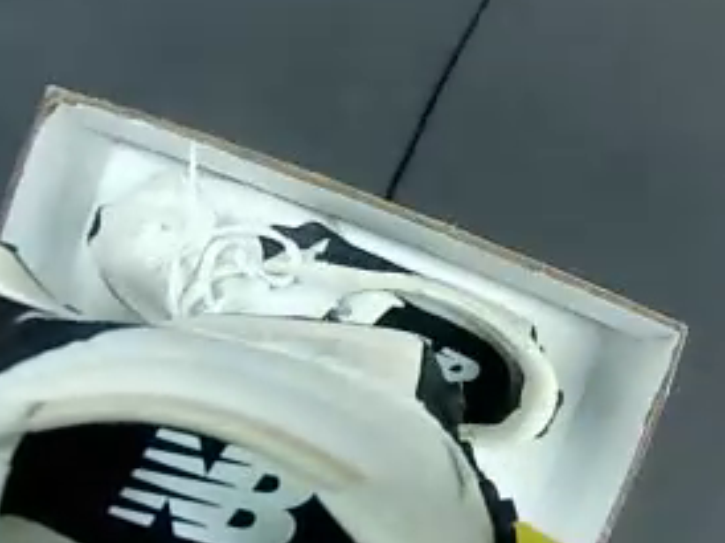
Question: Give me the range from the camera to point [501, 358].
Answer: 307 mm.

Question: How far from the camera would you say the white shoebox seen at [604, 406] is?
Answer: 290 mm.

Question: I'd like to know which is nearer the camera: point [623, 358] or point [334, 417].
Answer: Point [334, 417].

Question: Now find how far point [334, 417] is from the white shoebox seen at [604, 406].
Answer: 249 mm.

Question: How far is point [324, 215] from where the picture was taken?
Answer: 310 mm.

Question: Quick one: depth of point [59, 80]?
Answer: 382 mm.

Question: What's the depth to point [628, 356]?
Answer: 290 mm.

